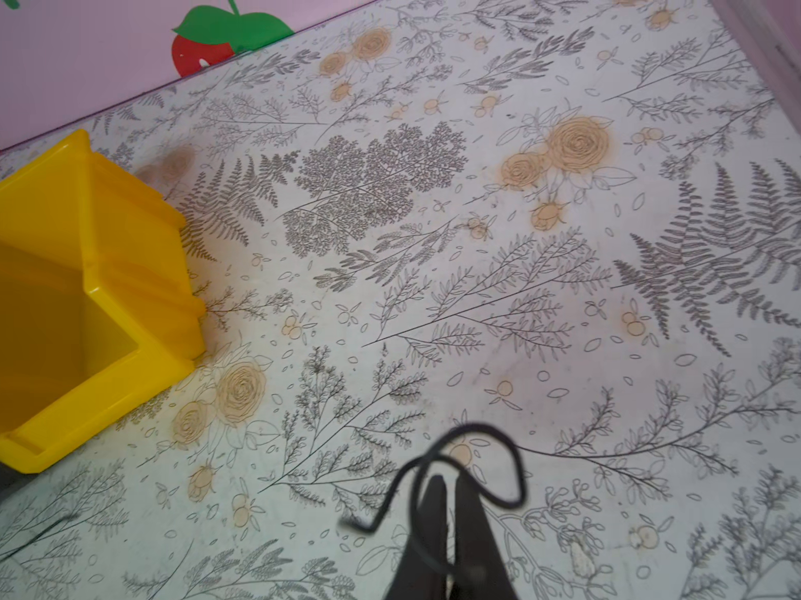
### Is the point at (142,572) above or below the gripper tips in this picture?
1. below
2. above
1

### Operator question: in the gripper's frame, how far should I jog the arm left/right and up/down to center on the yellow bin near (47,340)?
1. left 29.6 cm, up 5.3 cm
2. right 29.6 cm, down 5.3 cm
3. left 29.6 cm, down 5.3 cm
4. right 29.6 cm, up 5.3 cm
3

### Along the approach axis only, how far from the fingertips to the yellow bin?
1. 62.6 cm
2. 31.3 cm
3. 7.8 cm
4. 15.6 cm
4

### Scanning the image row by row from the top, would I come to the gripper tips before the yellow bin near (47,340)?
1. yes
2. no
2

